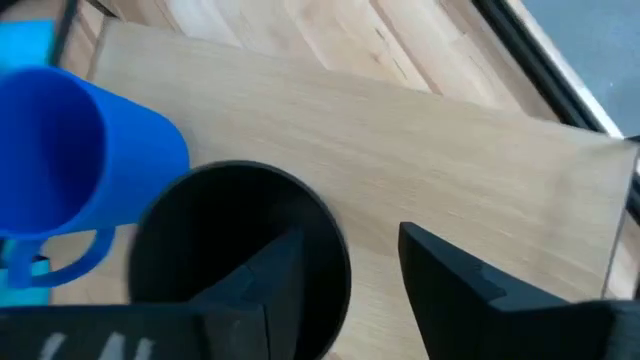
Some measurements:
Of the point at 461,79 and the point at 84,87, which sits deeper in the scene?
the point at 461,79
What depth would a depth sensor at the camera report for the point at 91,104? Use millimetres. Roughly is fine.
197 mm
The point at 277,127 is it farther from camera than the point at 599,25? Yes or no?
no
